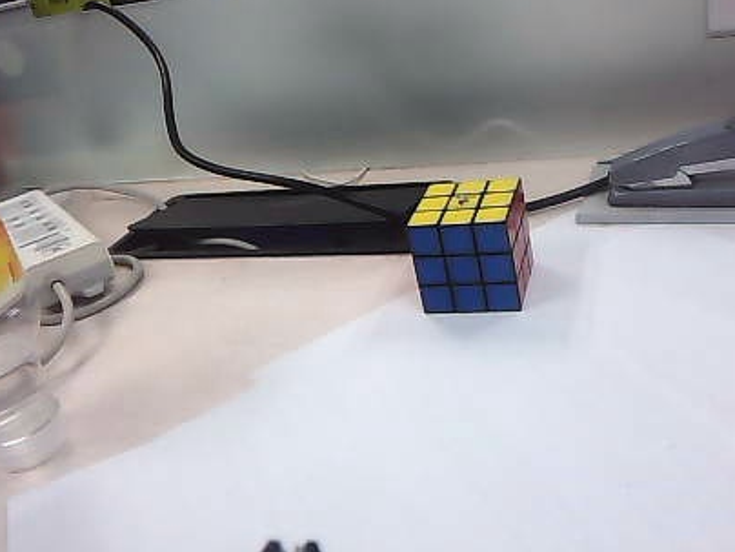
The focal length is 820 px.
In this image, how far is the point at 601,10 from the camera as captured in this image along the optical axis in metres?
0.568

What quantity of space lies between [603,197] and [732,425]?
0.756ft

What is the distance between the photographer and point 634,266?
479 millimetres

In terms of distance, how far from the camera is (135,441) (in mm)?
436

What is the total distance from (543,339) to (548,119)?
9.80 inches

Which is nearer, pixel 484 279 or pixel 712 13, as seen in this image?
pixel 484 279

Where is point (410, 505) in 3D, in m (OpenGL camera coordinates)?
(0.018, -0.096, -0.355)

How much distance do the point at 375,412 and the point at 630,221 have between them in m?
0.222

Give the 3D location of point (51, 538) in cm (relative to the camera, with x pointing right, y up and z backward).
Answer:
(-14.4, -11.9, -38.5)

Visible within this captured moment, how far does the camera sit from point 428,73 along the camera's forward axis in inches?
25.30

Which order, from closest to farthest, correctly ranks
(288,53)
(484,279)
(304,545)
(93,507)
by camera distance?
(304,545) < (93,507) < (484,279) < (288,53)

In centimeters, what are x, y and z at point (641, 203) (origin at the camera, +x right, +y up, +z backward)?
(17.6, 4.7, -53.1)

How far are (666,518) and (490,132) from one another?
0.390 meters

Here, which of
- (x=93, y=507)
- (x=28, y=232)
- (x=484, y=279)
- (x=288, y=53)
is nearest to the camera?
(x=93, y=507)

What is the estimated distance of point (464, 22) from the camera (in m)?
0.609

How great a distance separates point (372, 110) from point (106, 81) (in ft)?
0.825

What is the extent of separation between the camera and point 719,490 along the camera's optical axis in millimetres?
329

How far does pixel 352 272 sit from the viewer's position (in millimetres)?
547

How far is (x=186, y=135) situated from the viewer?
74.6 centimetres

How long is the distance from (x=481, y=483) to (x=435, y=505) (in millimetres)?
22

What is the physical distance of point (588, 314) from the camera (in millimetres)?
449

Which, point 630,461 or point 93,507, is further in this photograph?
point 93,507
